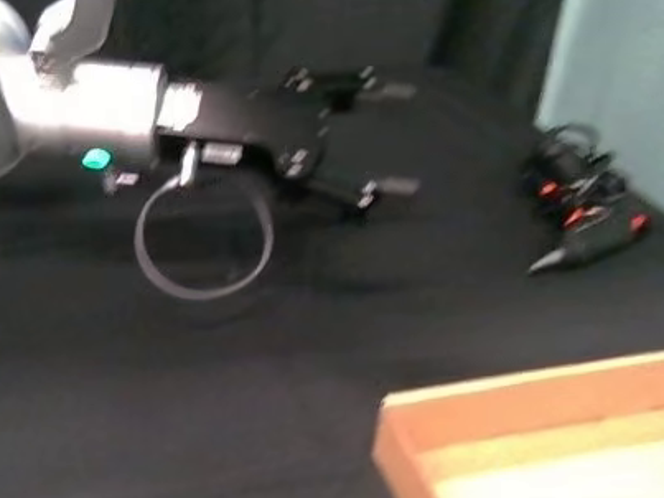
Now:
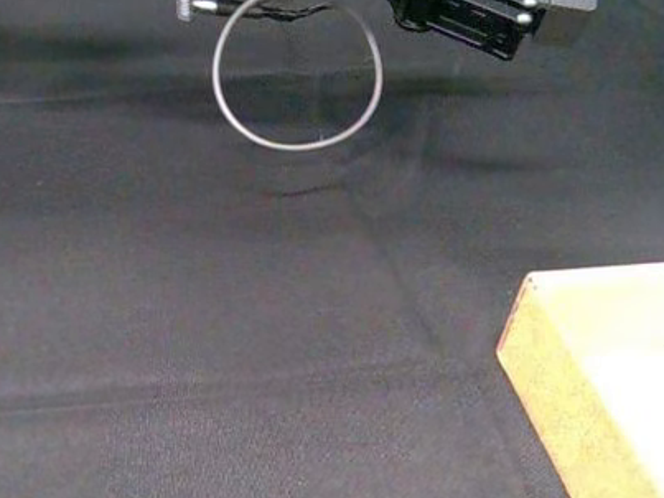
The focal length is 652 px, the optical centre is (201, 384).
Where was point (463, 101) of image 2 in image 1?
[346, 230]
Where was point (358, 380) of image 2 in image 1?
[270, 483]
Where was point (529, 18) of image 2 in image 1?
[370, 199]
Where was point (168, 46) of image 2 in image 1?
[100, 192]
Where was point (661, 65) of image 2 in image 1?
[498, 190]
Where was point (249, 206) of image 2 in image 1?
[177, 339]
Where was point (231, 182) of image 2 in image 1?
[160, 317]
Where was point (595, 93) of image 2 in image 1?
[449, 217]
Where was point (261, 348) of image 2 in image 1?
[193, 464]
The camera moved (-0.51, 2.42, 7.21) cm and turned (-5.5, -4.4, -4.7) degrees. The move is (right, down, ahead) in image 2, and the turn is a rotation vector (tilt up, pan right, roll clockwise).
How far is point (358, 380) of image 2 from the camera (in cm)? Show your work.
Match in image 1: (270, 483)
Lens distortion: small
Corrected for the turn = (270, 483) rotated by (5.5, 4.4, 4.7) degrees = (314, 428)
Parallax in y = 428 - 380 = 48 px
Pixels from centre = 428 - 384 = 44 px
Depth = (focal length * move down - pixels from centre * move ahead) / parallax = (652 * 2.42 - 44 * 7.21) / 48 = (1577.84 - 317.24) / 48 = 1260.6 / 48 = 26.3 cm
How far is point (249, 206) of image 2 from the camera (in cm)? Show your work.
Match in image 1: (177, 339)
Lens distortion: small
Corrected for the turn = (177, 339) rotated by (5.5, 4.4, 4.7) degrees = (233, 276)
Parallax in y = 276 - 206 = 70 px
Pixels from centre = 276 - 384 = -108 px
Depth = (focal length * move down - pixels from centre * move ahead) / parallax = (652 * 2.42 - (-108) * 7.21) / 70 = (1577.84 - (-778.68)) / 70 = 2356.52 / 70 = 33.7 cm
